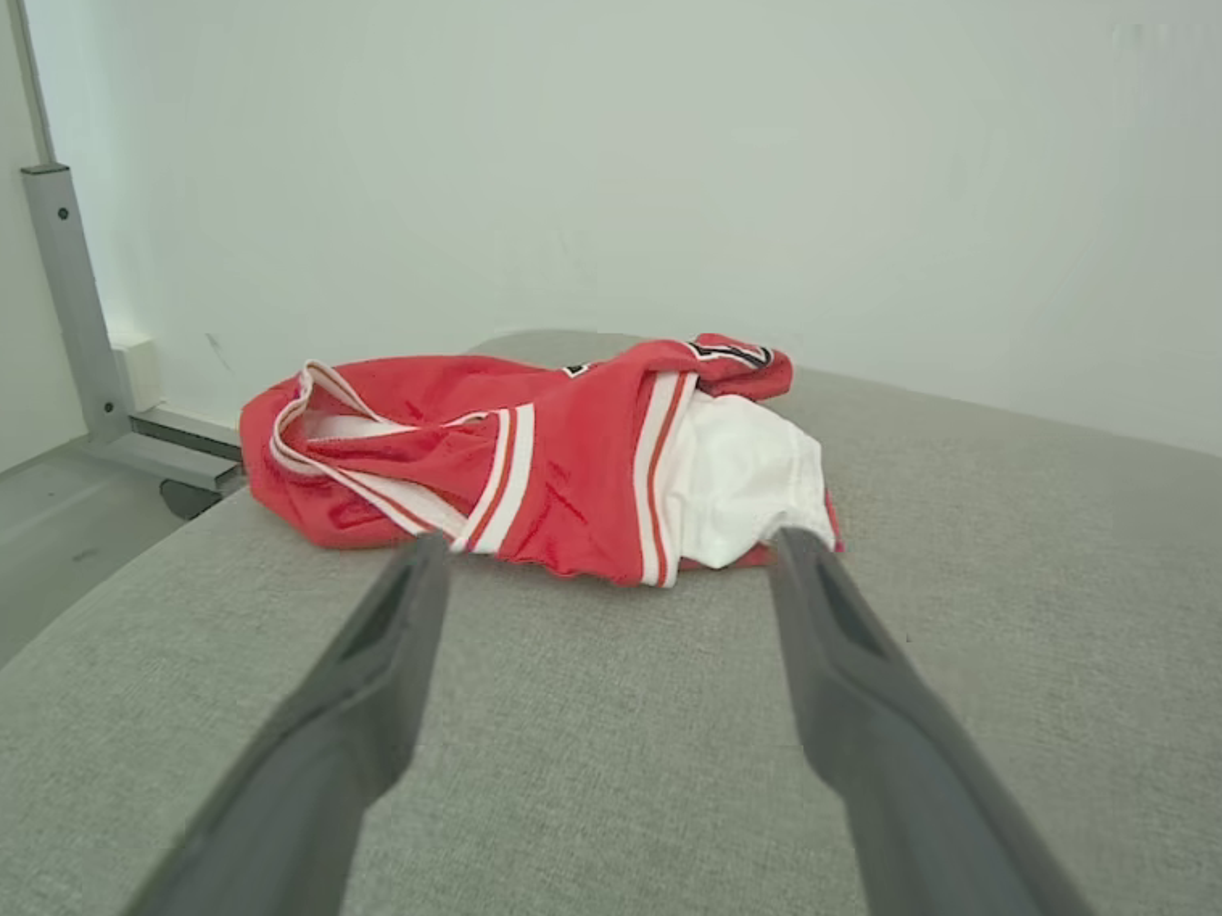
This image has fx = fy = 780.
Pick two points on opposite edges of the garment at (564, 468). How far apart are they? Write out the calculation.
Actual span ≈ 25.0 cm
Edge pixels: (251, 490), (818, 451)
Apparent span = √((818 − 251)² + (490 − 451)²) = 568 px
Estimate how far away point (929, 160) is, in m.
0.610
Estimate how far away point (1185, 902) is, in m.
0.215
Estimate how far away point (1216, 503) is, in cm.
39.4
